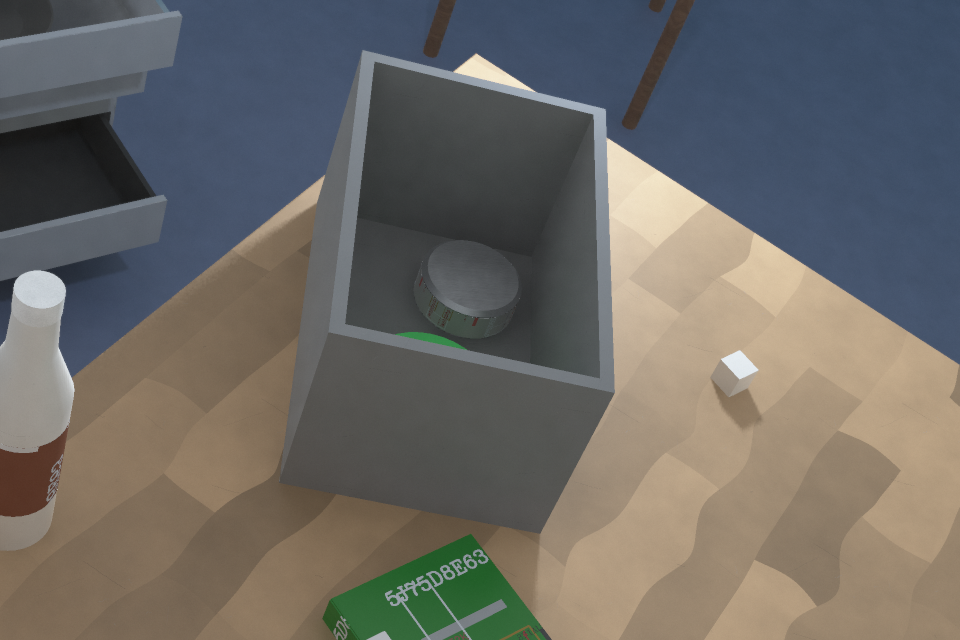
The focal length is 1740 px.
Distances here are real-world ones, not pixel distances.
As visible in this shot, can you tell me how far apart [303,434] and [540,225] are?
1.121 ft

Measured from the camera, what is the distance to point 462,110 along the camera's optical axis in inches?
54.44

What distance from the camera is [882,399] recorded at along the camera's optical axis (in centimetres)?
150.9

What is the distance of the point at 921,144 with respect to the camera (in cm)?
334.8

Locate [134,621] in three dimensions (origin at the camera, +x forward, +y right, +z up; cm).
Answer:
(116.1, -23.1, -20.1)

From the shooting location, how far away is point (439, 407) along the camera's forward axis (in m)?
1.202

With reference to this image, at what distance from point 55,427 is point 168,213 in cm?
161.1

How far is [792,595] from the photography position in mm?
1335

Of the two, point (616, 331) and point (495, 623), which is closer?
point (495, 623)

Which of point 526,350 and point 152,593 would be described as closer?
point 152,593

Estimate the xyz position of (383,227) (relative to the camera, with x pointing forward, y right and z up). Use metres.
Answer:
(1.473, -0.082, 0.078)

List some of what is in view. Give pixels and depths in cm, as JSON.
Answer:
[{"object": "bottle", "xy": [32, 410], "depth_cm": 106.8}]

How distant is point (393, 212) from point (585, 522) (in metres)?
0.322

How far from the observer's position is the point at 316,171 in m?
2.823

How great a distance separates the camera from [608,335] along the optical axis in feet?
4.006

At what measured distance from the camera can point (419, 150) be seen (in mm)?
1415

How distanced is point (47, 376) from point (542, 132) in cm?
49.6

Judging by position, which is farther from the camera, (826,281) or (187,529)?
(826,281)
